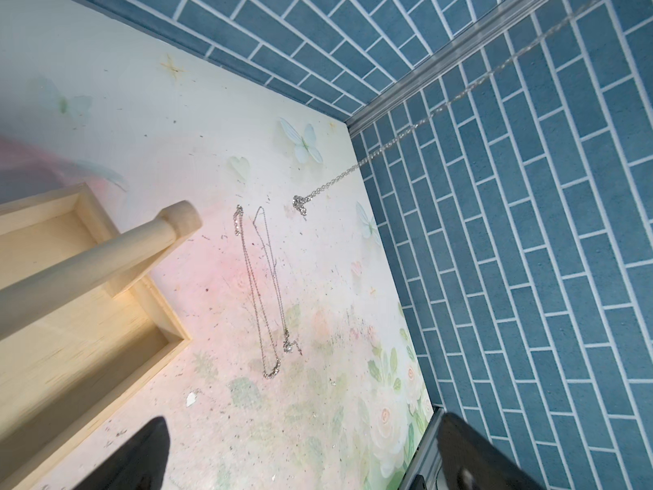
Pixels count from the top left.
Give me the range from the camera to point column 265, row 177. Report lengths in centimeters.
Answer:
Looks like 42.6 cm.
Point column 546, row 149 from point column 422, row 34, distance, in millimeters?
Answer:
approx 303 mm
